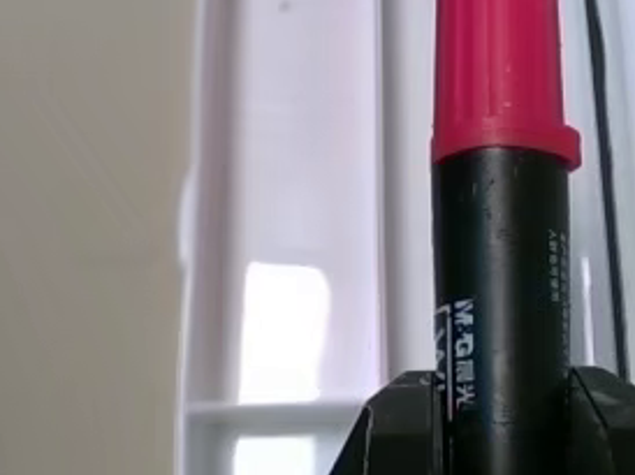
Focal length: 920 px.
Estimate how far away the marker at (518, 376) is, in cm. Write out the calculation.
True size ≈ 1.6 cm
Edge pixels: (443, 376), (566, 376)
Apparent size = 566 - 443 = 123 px
Depth = focal length · true size / apparent size = 920 · 1.6 / 123 = 12.0 cm
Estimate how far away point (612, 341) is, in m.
0.176
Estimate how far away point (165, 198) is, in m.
0.187
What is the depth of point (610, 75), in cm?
18.8
